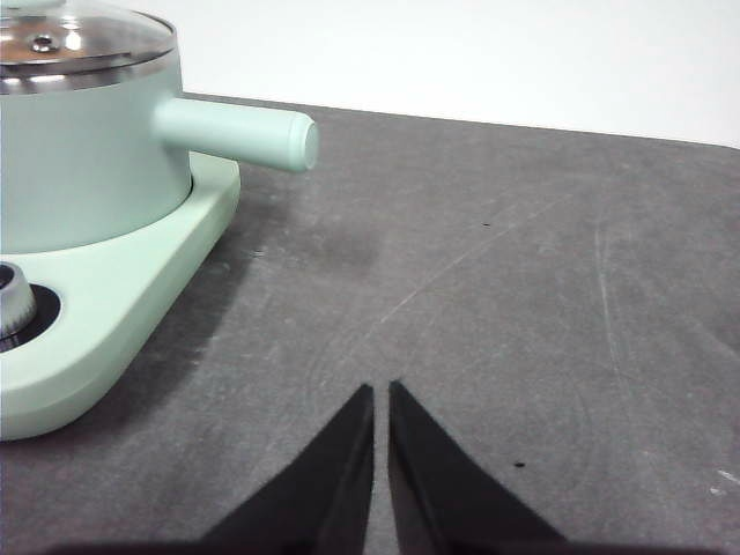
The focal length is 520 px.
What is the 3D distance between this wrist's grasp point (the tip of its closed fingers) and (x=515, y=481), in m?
0.15

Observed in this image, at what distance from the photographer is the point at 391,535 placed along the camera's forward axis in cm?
21.7

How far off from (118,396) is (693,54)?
0.69m

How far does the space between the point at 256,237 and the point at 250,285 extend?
0.06m

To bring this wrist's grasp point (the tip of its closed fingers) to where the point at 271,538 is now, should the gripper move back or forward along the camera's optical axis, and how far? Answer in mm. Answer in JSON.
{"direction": "back", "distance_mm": 56}

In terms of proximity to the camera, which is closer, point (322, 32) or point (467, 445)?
point (467, 445)

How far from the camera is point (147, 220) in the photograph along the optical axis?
0.966ft

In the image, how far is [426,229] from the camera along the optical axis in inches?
17.21

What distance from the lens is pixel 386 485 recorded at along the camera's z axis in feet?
0.78

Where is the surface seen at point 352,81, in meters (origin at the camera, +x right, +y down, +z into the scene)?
(-0.035, -0.252, 0.678)

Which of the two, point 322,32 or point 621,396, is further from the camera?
point 322,32

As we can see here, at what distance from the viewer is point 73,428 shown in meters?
0.25

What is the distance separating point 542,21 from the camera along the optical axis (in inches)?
24.18

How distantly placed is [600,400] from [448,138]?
42.0 cm

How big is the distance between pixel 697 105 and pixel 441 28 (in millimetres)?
328

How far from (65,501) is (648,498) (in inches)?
10.01

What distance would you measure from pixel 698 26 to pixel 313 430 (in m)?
0.64

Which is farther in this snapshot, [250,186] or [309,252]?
[250,186]

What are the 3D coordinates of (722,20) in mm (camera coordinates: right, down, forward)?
(390, -291, 590)

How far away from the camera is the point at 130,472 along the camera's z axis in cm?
23.0

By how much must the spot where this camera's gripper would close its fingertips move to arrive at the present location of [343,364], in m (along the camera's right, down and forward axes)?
(-0.021, 0.021, 0.173)

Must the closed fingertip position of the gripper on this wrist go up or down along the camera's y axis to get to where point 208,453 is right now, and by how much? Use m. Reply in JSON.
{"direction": "down", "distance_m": 0.053}

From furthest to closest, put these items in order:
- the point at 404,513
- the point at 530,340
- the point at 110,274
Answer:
1. the point at 530,340
2. the point at 110,274
3. the point at 404,513

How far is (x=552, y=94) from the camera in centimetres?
65.5

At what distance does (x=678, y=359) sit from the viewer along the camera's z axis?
1.057ft

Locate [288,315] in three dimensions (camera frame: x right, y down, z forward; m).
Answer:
(-0.057, 0.025, 0.329)

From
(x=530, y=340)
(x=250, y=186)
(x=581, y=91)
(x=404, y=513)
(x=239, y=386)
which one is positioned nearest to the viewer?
(x=404, y=513)
